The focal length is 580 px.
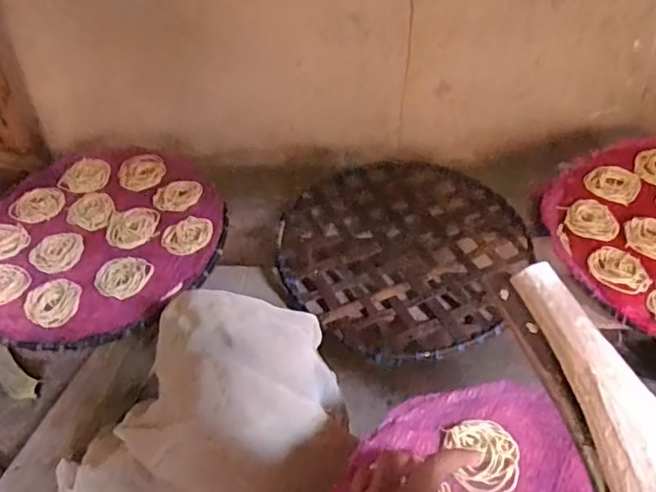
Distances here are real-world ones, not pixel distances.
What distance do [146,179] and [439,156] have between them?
1.769ft

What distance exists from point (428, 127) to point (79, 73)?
0.672 meters

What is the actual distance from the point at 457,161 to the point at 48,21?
78.4 cm

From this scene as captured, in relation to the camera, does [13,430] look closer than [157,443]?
No

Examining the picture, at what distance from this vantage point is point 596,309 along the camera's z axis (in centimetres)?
72.4

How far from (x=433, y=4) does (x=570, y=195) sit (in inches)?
14.82

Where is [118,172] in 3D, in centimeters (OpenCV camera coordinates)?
(-32.4, -11.4, 89.0)

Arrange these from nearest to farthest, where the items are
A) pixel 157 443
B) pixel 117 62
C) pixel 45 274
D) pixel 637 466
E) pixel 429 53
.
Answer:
pixel 637 466 → pixel 157 443 → pixel 45 274 → pixel 429 53 → pixel 117 62

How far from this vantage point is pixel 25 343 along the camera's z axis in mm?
698

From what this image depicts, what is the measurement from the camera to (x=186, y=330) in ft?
2.080

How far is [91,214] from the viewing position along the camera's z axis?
0.825 meters

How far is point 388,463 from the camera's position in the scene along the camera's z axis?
438mm

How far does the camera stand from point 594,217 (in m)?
0.804

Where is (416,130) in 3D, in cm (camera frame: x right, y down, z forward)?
(16.3, -21.4, 107.4)

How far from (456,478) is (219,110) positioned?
2.838 ft

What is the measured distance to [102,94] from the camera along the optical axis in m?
1.140

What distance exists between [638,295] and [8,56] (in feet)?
3.643

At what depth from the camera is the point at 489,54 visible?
0.982 meters

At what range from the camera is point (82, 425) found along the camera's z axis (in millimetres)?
1017

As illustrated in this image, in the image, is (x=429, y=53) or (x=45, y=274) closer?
(x=45, y=274)

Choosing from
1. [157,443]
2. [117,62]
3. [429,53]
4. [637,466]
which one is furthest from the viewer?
[117,62]

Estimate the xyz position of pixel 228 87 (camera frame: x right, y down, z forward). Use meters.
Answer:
(-0.191, -0.303, 1.110)
